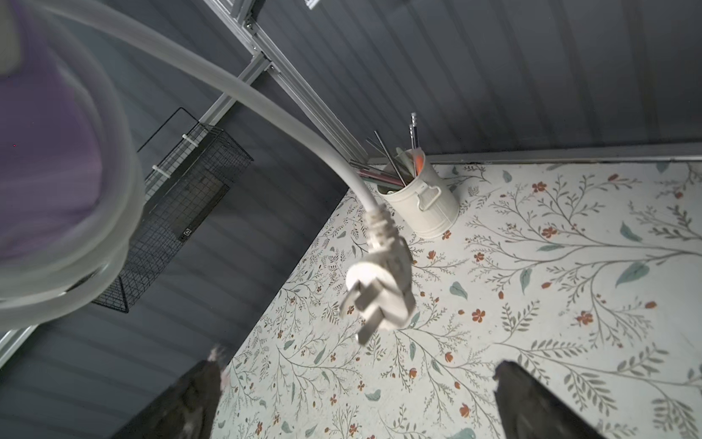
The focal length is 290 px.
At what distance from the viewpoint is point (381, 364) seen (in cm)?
41.4

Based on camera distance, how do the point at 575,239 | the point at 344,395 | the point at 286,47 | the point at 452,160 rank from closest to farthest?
the point at 575,239 < the point at 344,395 < the point at 452,160 < the point at 286,47

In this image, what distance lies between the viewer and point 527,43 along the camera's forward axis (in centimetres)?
34.0

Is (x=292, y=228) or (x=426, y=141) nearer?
(x=426, y=141)

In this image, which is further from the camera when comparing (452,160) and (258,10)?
(258,10)

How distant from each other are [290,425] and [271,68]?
0.73 m

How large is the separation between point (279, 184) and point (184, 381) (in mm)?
731

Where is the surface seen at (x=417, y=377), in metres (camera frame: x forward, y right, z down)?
(0.365, 0.086, 0.188)

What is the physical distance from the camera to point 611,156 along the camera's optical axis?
1.133 feet

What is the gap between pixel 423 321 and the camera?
40.4 cm

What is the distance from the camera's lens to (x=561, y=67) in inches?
13.26

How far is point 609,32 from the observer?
28.2cm

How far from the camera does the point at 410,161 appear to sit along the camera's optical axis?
0.47 meters

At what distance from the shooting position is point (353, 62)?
57.8 cm

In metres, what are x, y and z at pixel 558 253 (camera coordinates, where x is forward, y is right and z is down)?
(0.328, 0.245, 0.037)

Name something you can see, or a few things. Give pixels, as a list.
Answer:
- plug (380, 286)

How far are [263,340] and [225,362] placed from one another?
195 millimetres

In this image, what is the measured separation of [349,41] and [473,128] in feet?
0.91
